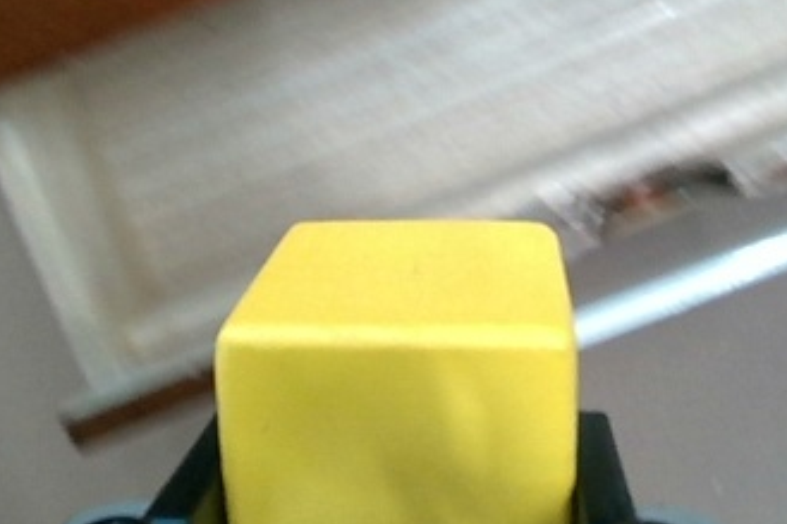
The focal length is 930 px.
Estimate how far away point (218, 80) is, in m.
0.296
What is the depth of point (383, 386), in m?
0.125
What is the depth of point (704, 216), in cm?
27.6
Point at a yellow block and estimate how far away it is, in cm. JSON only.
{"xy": [393, 355], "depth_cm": 12.4}
